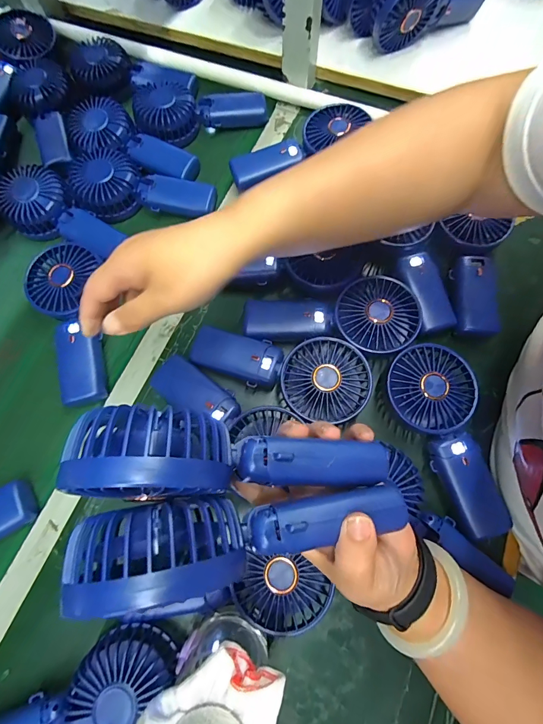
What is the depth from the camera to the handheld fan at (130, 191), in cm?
44.5
